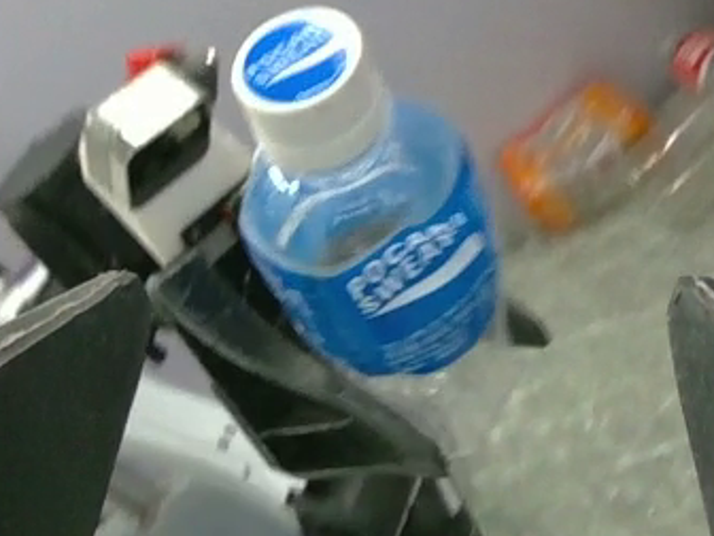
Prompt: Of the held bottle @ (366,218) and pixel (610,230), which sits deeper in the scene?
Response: Pixel (610,230).

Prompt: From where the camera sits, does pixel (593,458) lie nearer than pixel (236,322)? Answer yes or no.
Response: No.

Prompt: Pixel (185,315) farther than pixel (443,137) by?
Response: 0.103 m.

